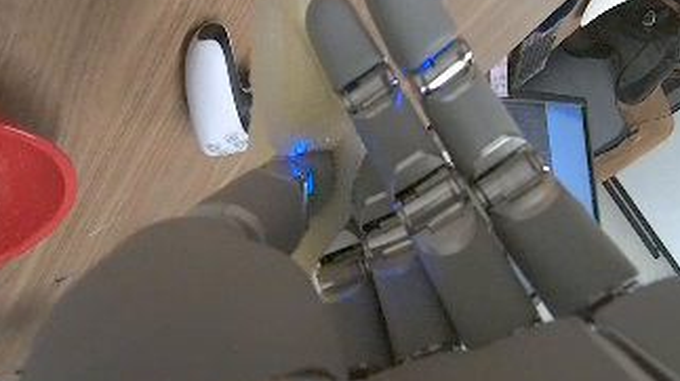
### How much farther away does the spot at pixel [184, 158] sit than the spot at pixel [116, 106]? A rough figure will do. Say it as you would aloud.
ten centimetres

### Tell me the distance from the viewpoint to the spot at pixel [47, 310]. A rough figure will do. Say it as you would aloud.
fifty-six centimetres

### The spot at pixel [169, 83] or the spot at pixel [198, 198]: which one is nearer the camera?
the spot at pixel [169, 83]

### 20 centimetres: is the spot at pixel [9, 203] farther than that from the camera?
yes

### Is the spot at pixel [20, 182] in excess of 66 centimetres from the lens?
no

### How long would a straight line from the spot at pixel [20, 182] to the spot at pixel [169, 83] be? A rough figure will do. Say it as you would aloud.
twelve centimetres

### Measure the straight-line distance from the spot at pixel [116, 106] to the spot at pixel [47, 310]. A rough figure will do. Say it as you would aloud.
thirty-five centimetres

